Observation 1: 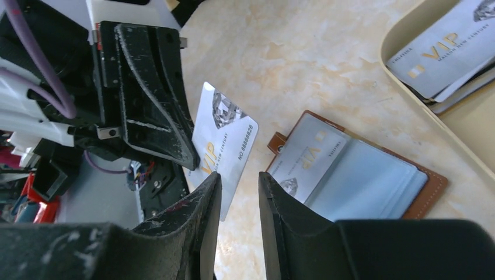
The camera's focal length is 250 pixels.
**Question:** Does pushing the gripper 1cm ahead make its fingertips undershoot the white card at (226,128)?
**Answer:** Yes

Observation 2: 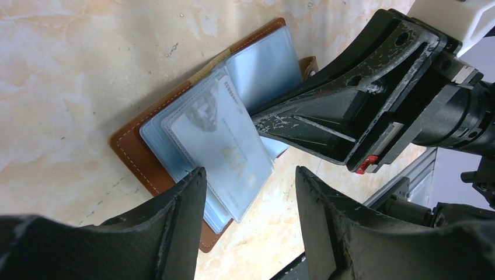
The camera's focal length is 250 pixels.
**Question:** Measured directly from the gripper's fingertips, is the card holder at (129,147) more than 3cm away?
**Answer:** Yes

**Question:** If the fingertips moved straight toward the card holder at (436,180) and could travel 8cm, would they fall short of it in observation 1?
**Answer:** Yes

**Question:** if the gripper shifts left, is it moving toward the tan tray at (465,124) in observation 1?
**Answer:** No

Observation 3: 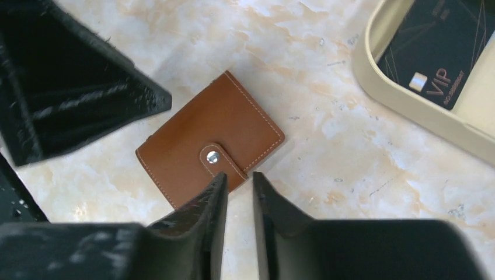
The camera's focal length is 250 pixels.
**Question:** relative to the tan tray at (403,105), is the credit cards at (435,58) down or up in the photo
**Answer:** Up

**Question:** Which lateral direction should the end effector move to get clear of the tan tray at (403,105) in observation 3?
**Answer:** Left

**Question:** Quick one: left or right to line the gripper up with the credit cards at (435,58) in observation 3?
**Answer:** Right

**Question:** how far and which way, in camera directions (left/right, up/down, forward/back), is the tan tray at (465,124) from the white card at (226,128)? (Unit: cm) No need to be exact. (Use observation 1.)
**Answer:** Right 19cm, up 1cm, forward 5cm

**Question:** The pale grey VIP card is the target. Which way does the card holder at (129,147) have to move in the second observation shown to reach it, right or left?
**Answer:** Right

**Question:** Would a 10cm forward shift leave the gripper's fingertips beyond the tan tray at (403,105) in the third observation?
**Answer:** Yes

